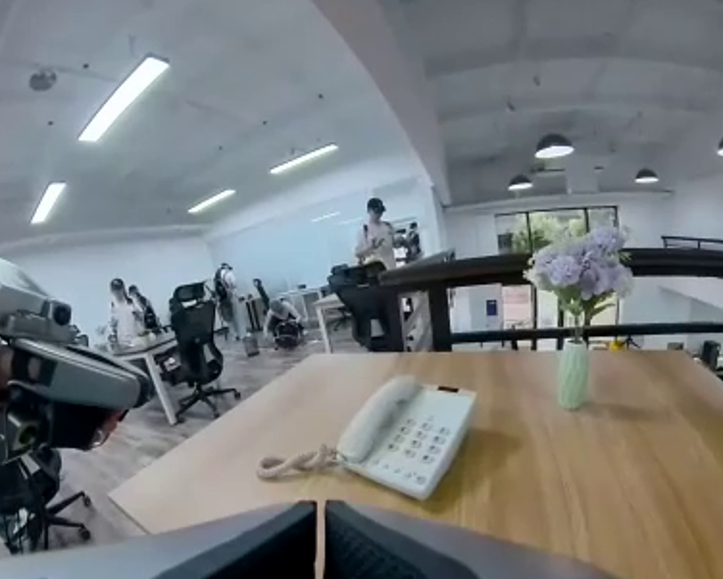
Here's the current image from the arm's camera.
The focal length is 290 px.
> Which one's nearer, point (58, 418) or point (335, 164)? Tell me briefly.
It's point (58, 418).
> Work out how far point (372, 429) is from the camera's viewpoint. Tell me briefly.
It's about 1.4ft away.
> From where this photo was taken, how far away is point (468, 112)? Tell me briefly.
I'd estimate 13.7ft.
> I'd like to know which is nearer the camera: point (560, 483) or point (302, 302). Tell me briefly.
Should be point (560, 483).
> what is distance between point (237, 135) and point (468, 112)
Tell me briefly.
Just about 11.4ft.
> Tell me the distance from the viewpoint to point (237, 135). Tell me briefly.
Somewhere near 13.9ft.
